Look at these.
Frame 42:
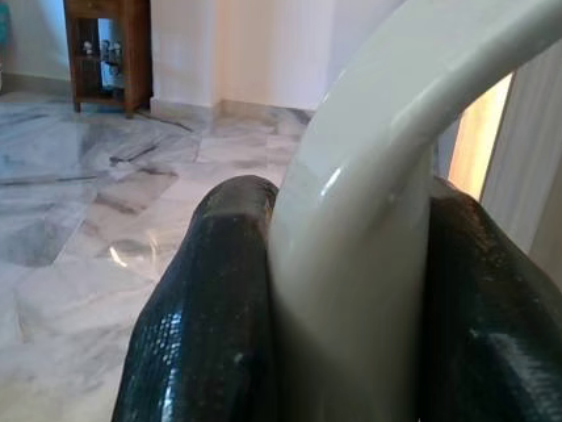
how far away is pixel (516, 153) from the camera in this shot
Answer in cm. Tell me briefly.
I'd estimate 83.3 cm.
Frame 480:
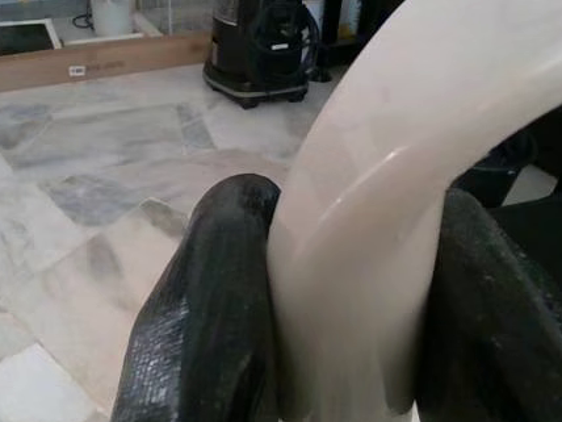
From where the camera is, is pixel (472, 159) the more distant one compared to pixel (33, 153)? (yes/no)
No
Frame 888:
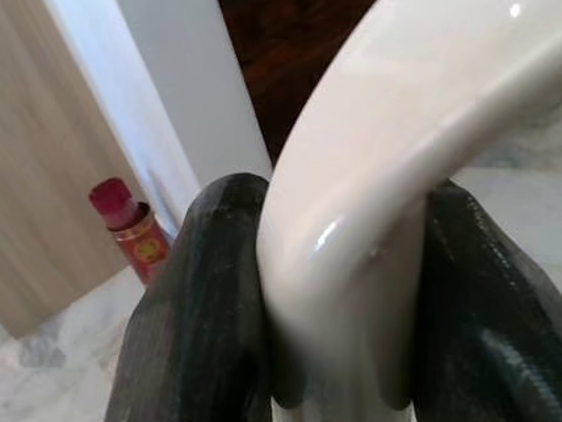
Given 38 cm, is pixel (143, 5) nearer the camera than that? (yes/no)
No
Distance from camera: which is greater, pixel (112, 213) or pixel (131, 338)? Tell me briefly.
Farther: pixel (112, 213)
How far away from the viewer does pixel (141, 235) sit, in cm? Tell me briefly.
109.9 cm from the camera.
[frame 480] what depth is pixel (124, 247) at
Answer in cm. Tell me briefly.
Looks like 109.4 cm.
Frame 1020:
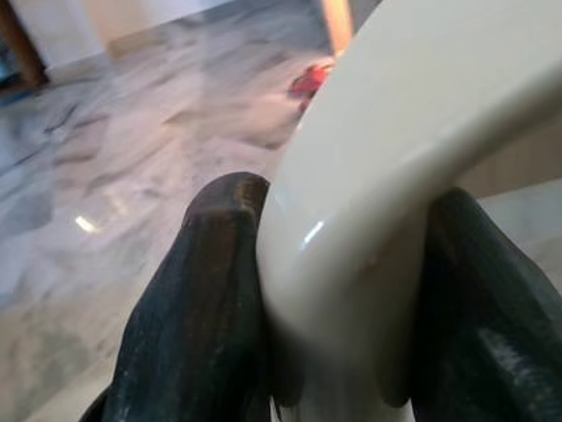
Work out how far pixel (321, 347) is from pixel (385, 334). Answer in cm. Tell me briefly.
Close to 0.8 cm.
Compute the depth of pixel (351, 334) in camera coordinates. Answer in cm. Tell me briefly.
6.2 cm, roughly.
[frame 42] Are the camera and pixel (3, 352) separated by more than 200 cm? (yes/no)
No
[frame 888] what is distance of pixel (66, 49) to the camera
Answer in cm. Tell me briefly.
105.6 cm.
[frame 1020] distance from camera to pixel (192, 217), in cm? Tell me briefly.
Looks like 8.1 cm.
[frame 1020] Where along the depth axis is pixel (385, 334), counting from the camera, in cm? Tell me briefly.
About 6.5 cm.
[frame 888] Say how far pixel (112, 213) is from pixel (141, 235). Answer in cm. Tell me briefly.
~7.6 cm
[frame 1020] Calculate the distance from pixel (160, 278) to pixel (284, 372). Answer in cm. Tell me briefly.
Estimated: 2.1 cm.
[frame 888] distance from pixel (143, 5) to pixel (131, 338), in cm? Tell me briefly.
approx 76.4 cm
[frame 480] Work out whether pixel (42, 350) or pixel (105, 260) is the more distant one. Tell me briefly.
Pixel (105, 260), it's more distant.
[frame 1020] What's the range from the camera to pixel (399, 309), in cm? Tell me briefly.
Pixel (399, 309) sits about 6.4 cm away.
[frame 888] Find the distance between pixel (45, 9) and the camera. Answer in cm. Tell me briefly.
Estimated at 100.4 cm.
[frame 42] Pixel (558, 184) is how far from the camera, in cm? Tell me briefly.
It's roughly 61.6 cm from the lens.
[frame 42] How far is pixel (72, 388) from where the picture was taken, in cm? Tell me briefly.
Close to 103.6 cm.
